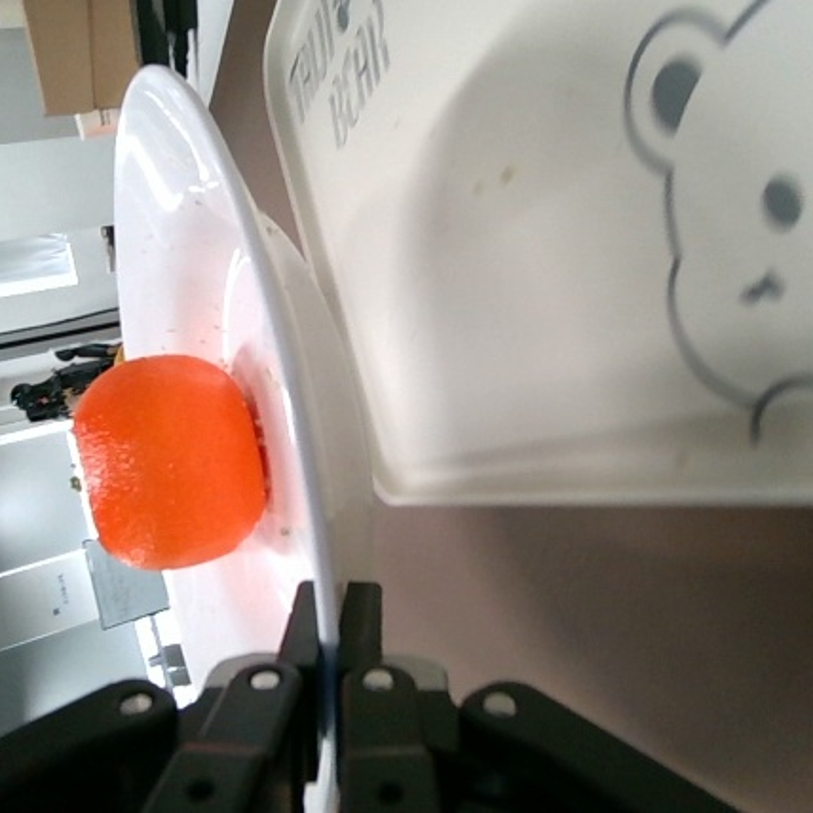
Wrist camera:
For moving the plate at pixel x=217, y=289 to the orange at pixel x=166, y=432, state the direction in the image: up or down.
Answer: down
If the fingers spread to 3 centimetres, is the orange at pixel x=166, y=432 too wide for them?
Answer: Yes
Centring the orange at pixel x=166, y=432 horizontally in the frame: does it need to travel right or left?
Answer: right
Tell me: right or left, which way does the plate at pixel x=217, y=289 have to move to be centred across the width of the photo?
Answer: right
